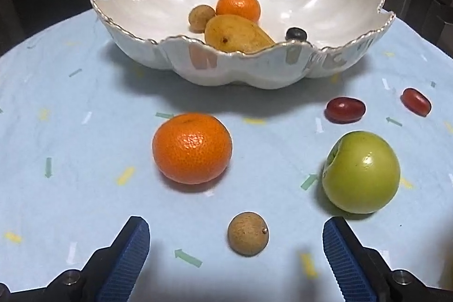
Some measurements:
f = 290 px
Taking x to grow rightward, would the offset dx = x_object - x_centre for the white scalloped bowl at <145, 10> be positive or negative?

negative

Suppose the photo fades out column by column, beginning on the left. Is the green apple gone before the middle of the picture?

no

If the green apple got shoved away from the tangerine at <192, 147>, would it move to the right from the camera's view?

yes

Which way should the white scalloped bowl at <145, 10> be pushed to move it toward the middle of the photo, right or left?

right

